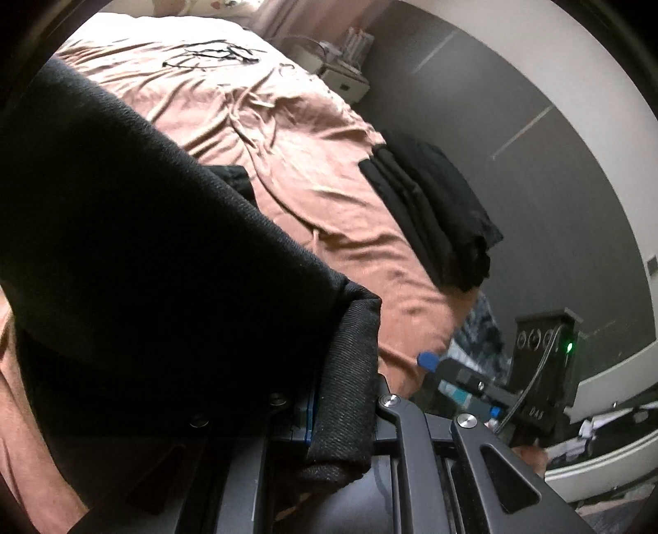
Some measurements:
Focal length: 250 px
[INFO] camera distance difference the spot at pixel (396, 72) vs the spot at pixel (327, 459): 1.05 metres
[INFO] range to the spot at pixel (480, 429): 0.06 metres
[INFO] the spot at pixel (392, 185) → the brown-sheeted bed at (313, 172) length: 0.15 metres
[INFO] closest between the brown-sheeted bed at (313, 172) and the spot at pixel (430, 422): the spot at pixel (430, 422)
